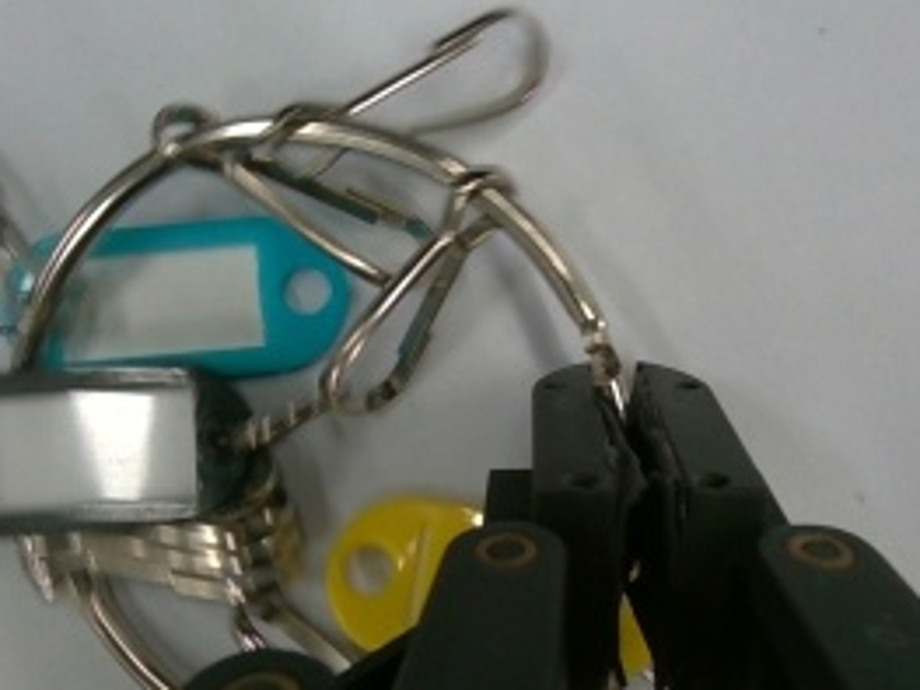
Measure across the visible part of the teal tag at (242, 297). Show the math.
Actual span ≈ 4.0 cm
Edges: (64, 297), (348, 297)
Span in the image = 348 - 64 = 284 px
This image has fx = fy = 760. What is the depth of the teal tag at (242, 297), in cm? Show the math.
Distance = focal length * actual span / span in the image = 760 * 4.0 / 284 = 10.7 cm
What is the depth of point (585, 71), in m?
0.109
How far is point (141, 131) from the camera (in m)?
0.109
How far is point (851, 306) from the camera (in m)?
0.111
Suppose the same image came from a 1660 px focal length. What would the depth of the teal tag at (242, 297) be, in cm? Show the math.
Distance = focal length * actual span / span in the image = 1660 * 4.0 / 284 = 23.4 cm
